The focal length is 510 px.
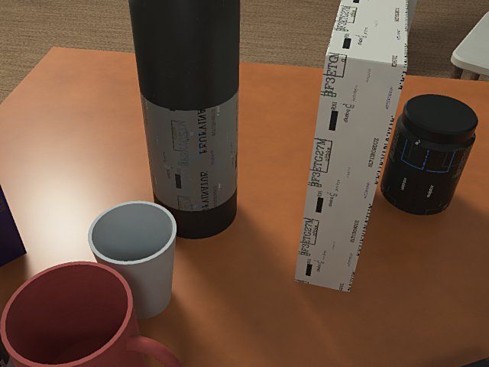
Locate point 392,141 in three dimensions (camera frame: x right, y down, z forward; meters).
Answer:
(0.156, -0.044, 0.536)

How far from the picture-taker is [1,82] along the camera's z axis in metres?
2.100

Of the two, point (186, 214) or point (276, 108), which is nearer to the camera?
point (186, 214)

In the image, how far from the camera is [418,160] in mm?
505

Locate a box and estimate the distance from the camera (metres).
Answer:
(351,136), 0.363 metres

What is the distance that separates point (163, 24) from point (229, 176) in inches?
6.57

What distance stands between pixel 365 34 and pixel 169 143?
0.188m

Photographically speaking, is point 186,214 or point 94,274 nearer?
point 94,274

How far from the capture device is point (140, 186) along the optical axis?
22.81 inches

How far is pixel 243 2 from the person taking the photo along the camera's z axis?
280.9 centimetres

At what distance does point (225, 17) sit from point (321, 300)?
0.261 meters

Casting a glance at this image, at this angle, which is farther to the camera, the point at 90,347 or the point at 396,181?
the point at 396,181

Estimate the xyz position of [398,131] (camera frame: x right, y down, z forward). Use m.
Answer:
(0.157, -0.053, 0.516)

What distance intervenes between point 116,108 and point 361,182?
42.2cm

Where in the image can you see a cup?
[135, 241]

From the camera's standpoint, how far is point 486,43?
142.9 cm

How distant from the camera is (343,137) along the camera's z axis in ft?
1.199

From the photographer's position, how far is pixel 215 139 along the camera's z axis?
1.461 ft

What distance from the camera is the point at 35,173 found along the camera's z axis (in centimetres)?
59.2
